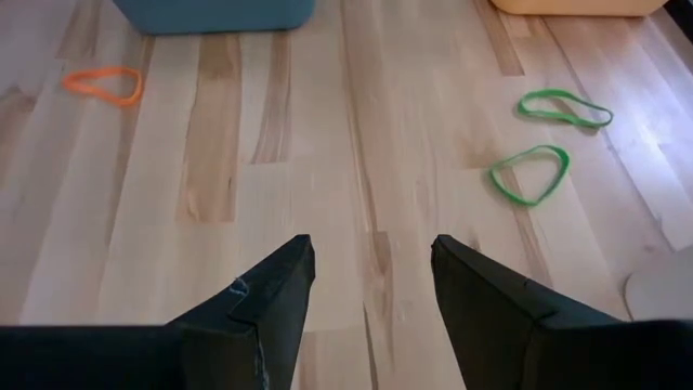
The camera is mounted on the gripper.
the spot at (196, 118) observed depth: 11.8 inches
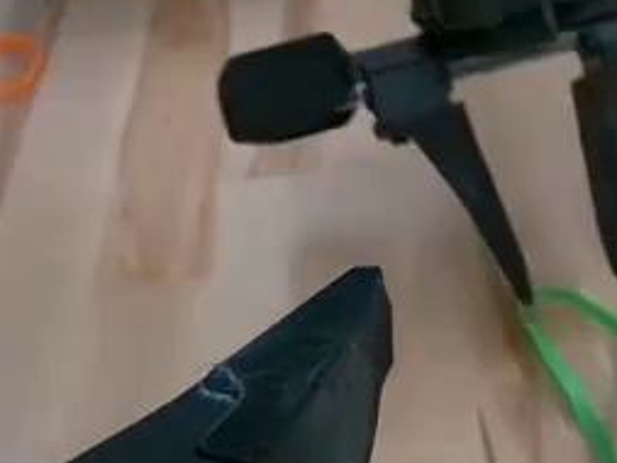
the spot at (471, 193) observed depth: 9.8 inches
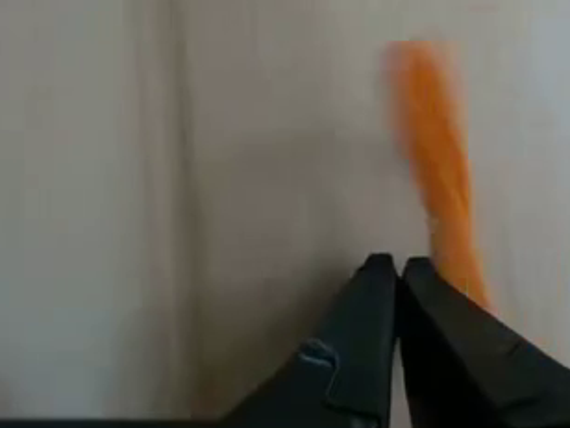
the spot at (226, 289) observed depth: 4.0 inches
